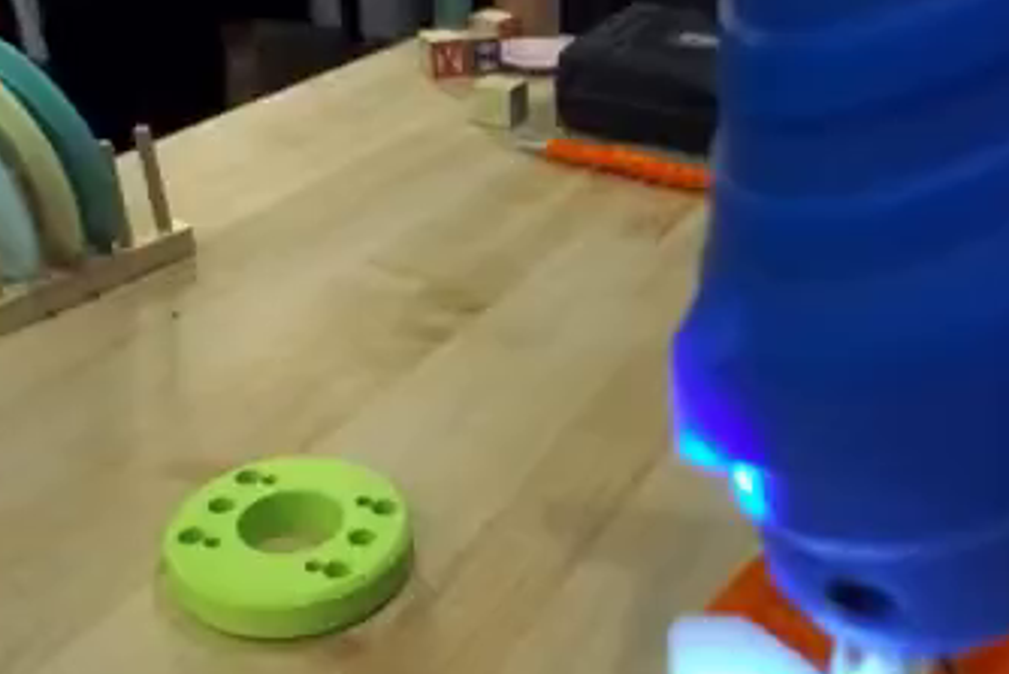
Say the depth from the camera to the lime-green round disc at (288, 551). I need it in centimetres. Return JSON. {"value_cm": 41.9}
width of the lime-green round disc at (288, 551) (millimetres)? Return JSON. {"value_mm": 88}
